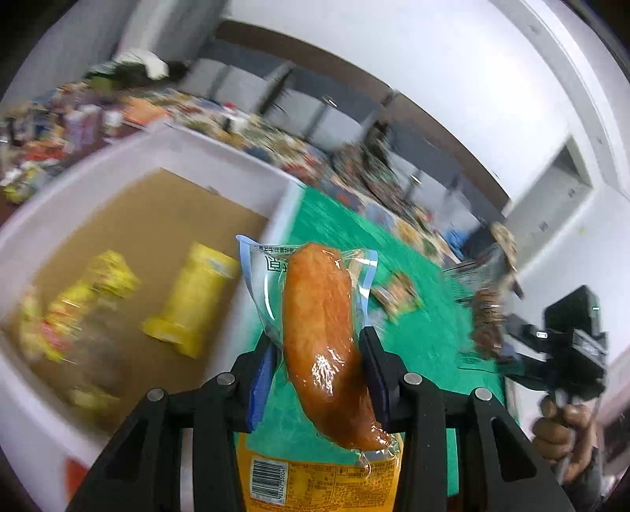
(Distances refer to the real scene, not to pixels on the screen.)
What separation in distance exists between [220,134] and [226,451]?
3.376 feet

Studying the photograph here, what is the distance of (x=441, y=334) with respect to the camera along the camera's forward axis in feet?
1.755

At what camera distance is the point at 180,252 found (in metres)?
0.327

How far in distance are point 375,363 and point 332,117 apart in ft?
4.436

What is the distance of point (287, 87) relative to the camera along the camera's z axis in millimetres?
1072

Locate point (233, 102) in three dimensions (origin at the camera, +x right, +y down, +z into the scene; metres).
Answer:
(-0.465, -0.927, 1.042)

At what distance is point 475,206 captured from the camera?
138.5cm

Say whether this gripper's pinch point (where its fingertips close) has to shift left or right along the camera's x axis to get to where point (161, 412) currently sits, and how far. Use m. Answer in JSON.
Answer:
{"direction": "left", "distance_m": 0.049}

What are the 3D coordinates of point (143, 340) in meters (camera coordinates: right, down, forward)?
(-0.200, 0.080, 0.218)

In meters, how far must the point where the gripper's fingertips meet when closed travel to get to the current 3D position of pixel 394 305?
0.375

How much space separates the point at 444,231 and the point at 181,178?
4.910ft

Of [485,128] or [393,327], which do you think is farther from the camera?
[485,128]

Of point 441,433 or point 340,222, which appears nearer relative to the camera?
point 441,433

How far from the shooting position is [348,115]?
1137 millimetres

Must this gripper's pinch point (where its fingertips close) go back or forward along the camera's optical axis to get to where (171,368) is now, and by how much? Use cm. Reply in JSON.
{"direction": "forward", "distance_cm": 8.9}

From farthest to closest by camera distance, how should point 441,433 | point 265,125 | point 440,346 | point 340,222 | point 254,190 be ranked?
point 265,125
point 340,222
point 440,346
point 254,190
point 441,433

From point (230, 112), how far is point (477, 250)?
5.279 ft

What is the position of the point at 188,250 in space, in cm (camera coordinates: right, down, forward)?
(-20.1, -3.2, 33.9)

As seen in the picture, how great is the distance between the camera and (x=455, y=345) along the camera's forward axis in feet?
1.760

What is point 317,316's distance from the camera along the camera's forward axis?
102 millimetres

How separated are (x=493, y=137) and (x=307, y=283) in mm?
1957

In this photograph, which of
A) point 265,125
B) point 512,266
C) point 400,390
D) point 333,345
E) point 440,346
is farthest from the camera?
point 512,266

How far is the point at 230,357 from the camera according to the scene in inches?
7.53

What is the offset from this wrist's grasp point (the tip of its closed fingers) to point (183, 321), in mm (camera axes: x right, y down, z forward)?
(-165, 27, 130)

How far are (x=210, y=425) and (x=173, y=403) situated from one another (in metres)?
0.024

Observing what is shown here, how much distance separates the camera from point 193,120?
31.07 inches

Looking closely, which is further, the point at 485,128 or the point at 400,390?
the point at 485,128
